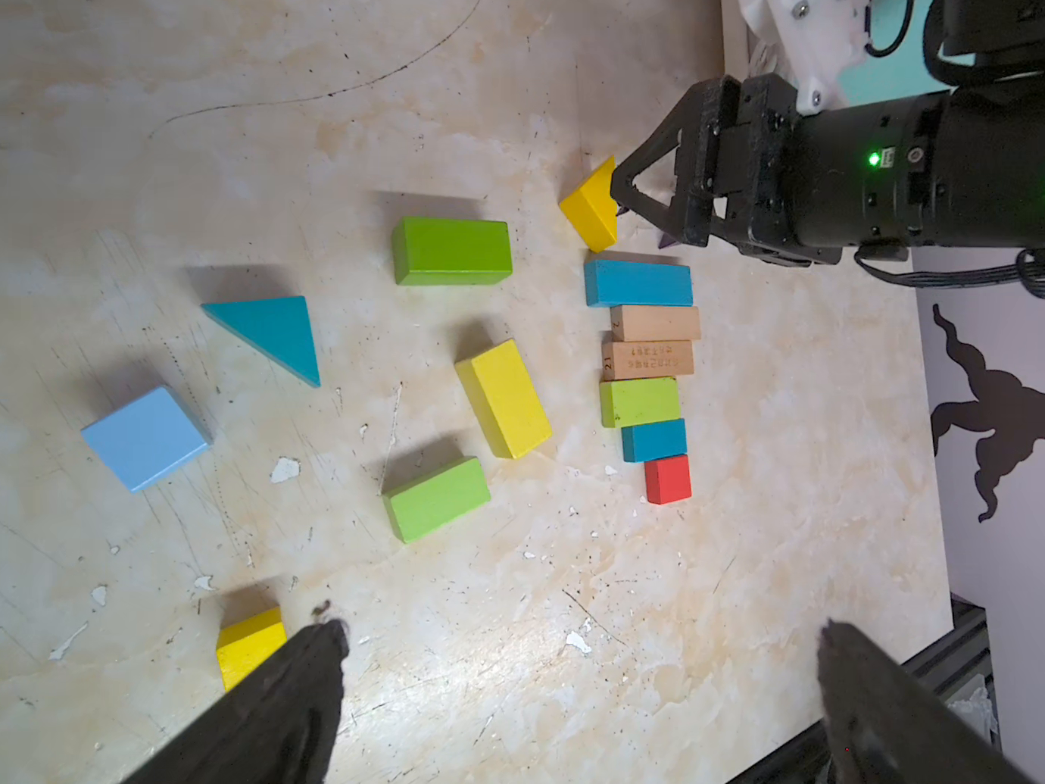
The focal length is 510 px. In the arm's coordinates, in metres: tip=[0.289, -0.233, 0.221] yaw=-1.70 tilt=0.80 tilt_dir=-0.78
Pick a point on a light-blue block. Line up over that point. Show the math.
Light-blue block: pixel (149, 435)
Spot straight below the gripper: (364, 522)
Error right in the image ≈ -0.089 m
Error up in the image ≈ 0.041 m
Image right, in the arm's axes = (cos(yaw), sin(yaw)) = (cos(-1.70), sin(-1.70)) = (-0.129, -0.992)
Image up, in the arm's axes = (-sin(yaw), cos(yaw)) = (0.992, -0.129)
Move = error right × image right + error up × image up = -0.089 × (-0.129, -0.992) + 0.041 × (0.992, -0.129) = (0.052, 0.083) m
Goal = tip + move = (0.289, -0.233) + (0.052, 0.083) = (0.341, -0.150) m
Length of the move = √(0.052² + 0.083²) = 0.098 m
Already lined up (within 0.02 m)? 0.098 ≥ 0.02, so no
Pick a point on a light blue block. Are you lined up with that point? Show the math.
Light blue block: pixel (649, 441)
Spot straight below the gripper: (364, 522)
Error right in the image ≈ 0.185 m
Error up in the image ≈ 0.039 m
Image right, in the arm's axes = (cos(yaw), sin(yaw)) = (cos(-1.70), sin(-1.70)) = (-0.129, -0.992)
Image up, in the arm's axes = (-sin(yaw), cos(yaw)) = (0.992, -0.129)
Move = error right × image right + error up × image up = 0.185 × (-0.129, -0.992) + 0.039 × (0.992, -0.129) = (0.015, -0.189) m
Goal = tip + move = (0.289, -0.233) + (0.015, -0.189) = (0.304, -0.422) m
Length of the move = √(0.015² + (-0.189)²) = 0.190 m
Lined up (within 0.02 m)? 0.190 ≥ 0.02, so no
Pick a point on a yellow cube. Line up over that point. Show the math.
Yellow cube: pixel (492, 376)
Spot straight below the gripper: (364, 522)
Error right in the image ≈ 0.058 m
Error up in the image ≈ 0.073 m
Image right, in the arm's axes = (cos(yaw), sin(yaw)) = (cos(-1.70), sin(-1.70)) = (-0.129, -0.992)
Image up, in the arm's axes = (-sin(yaw), cos(yaw)) = (0.992, -0.129)
Move = error right × image right + error up × image up = 0.058 × (-0.129, -0.992) + 0.073 × (0.992, -0.129) = (0.065, -0.067) m
Goal = tip + move = (0.289, -0.233) + (0.065, -0.067) = (0.354, -0.300) m
Length of the move = √(0.065² + (-0.067)²) = 0.093 m
Already lined up (within 0.02 m)? 0.093 ≥ 0.02, so no
